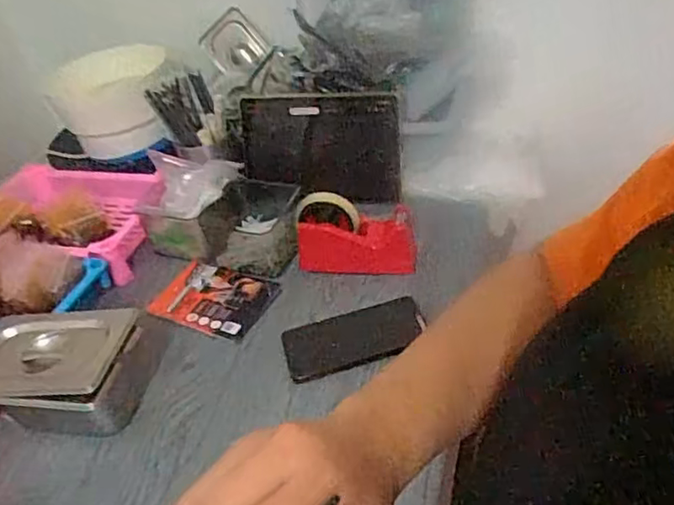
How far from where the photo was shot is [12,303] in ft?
2.599

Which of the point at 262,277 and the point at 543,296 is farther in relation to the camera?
the point at 262,277

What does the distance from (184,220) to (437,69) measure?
45.6 centimetres

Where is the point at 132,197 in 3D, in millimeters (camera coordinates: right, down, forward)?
(-333, -90, 989)

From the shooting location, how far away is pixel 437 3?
0.863 metres

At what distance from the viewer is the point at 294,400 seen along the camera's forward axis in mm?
676

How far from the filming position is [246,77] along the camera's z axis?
3.425 feet

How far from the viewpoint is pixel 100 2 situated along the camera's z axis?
111.7cm

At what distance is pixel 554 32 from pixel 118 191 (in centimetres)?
74.2

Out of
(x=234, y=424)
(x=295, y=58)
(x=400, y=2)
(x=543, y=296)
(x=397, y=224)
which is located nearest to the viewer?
(x=543, y=296)

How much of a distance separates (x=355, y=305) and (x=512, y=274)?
1.321 feet

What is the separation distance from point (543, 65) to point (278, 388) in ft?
2.105

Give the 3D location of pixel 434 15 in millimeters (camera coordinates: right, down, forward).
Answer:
(147, -358, 888)

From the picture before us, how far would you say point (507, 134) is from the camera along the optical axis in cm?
91.5

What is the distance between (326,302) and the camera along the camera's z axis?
2.567 feet

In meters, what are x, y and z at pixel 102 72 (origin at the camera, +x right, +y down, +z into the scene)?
(-0.407, -0.313, 1.049)

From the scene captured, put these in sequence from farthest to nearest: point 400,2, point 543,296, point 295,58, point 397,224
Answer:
1. point 295,58
2. point 400,2
3. point 397,224
4. point 543,296

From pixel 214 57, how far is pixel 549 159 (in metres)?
0.652

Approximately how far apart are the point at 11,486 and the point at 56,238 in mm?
357

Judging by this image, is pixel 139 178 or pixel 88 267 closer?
pixel 88 267

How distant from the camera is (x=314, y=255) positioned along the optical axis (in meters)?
0.795

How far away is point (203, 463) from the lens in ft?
2.073
